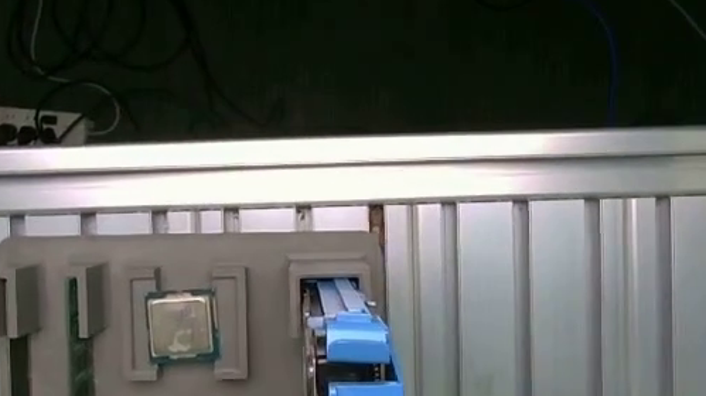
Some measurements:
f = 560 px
> Which image half, left or right, should the arm drop a lid in so it shares a side with the processor chip at column 180, row 327?
Left
> To keep the processor chip at column 180, row 327 in the shot while discarding one half, right or left, which half goes?
Right
